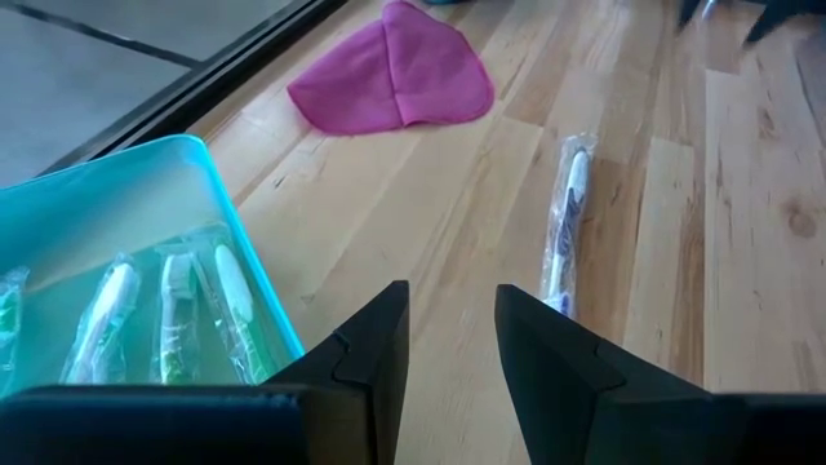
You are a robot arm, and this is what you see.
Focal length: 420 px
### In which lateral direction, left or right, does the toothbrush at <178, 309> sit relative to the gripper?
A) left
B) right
A) left

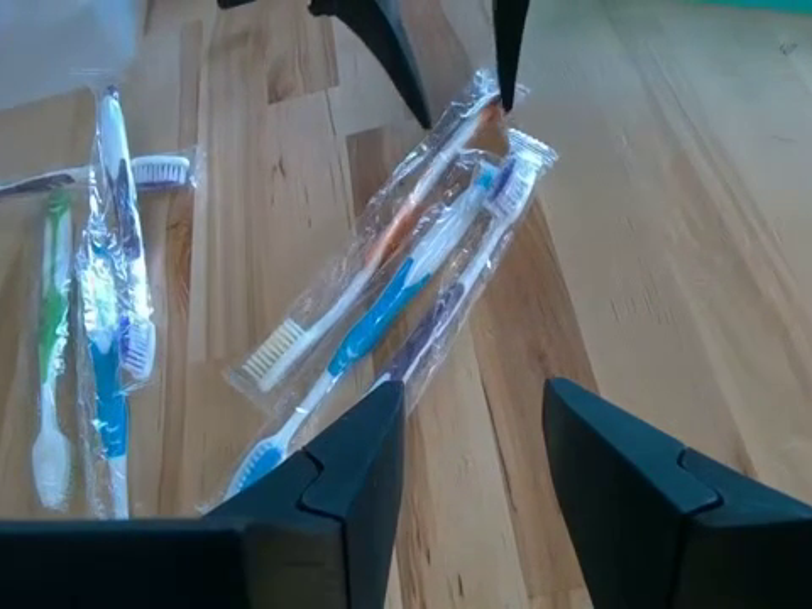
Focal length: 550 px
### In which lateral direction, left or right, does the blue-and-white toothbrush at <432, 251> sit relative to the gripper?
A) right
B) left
B) left

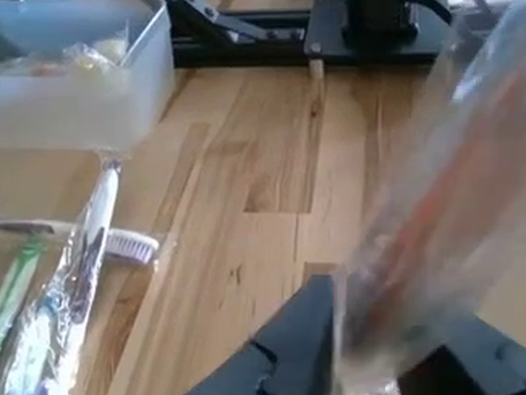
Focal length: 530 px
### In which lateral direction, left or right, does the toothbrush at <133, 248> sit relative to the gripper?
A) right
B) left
B) left

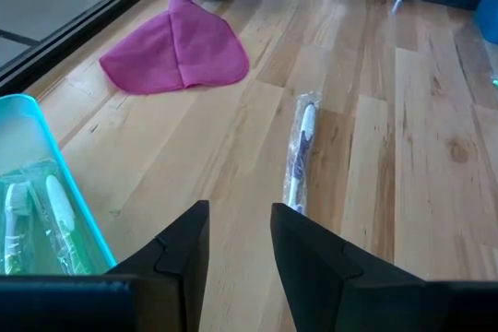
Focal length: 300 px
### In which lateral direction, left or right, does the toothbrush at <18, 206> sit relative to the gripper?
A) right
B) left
B) left

